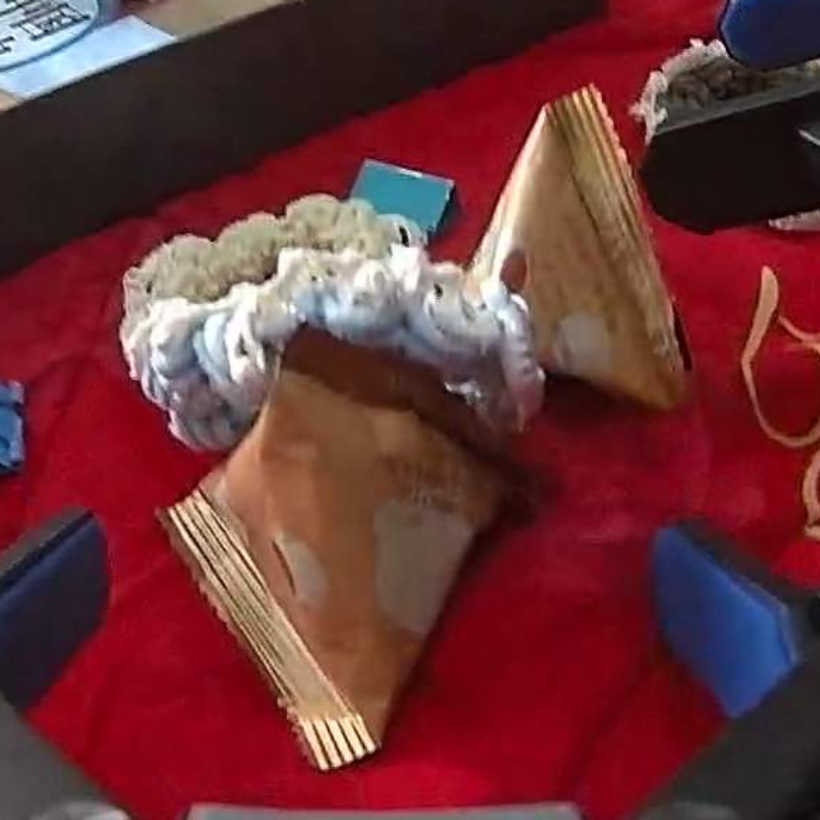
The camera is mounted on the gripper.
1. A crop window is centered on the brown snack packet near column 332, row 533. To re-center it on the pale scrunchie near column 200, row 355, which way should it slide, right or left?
Left
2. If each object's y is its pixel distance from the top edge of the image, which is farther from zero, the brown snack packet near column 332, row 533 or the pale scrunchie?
The brown snack packet
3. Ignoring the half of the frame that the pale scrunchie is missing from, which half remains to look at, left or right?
Left
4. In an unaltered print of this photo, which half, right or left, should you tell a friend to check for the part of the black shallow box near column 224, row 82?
Left
